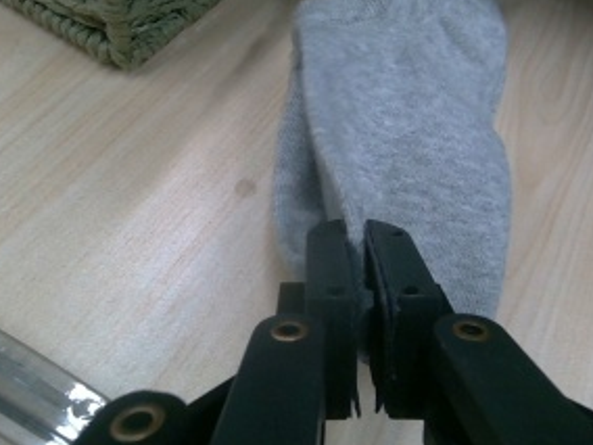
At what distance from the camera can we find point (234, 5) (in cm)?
16.9

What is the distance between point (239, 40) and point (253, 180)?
5.8 cm

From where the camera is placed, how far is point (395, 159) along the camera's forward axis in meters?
0.123

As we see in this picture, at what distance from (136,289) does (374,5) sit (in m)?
0.130

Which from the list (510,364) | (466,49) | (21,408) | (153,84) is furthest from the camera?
(466,49)

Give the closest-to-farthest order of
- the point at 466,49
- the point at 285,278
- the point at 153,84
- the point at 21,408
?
the point at 21,408, the point at 285,278, the point at 153,84, the point at 466,49

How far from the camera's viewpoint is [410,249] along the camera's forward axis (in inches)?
3.51

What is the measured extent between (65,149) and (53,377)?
62 mm

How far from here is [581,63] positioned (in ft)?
0.662

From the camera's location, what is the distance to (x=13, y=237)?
0.113 m

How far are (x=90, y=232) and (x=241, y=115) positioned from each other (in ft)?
0.190

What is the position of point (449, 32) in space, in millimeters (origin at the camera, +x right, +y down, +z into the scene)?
(59, -73, 174)

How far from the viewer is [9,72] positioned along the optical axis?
0.135 metres

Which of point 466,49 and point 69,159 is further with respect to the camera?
point 466,49

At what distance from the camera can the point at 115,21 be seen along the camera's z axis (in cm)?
12.6

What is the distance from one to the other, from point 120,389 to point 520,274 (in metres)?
0.119

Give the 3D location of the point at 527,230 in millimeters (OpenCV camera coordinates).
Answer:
(78, 3, 149)

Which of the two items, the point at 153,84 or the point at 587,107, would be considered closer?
the point at 153,84

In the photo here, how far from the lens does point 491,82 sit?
170 mm

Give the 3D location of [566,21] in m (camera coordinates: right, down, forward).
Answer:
(0.131, -0.097, 0.215)

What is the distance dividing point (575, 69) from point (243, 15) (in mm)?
148

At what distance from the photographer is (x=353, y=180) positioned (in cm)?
11.1

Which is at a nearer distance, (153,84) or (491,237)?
(491,237)
